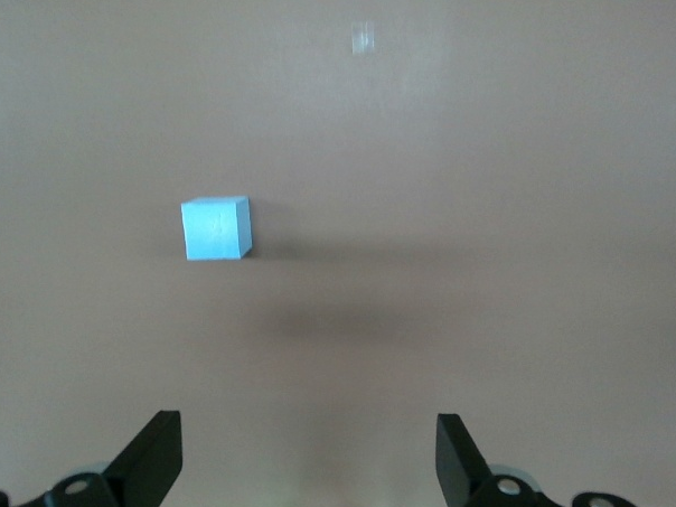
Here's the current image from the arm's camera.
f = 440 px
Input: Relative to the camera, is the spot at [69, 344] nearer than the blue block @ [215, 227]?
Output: No.
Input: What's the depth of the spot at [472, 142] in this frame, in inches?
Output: Roughly 18.8in from the viewpoint.
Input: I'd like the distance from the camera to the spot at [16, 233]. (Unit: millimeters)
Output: It's 518mm away.
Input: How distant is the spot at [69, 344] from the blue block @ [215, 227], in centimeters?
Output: Just about 27.5cm.
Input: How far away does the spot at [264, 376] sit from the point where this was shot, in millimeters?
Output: Roughly 560mm.
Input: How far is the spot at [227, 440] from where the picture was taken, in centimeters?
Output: I'd say 58.8cm.
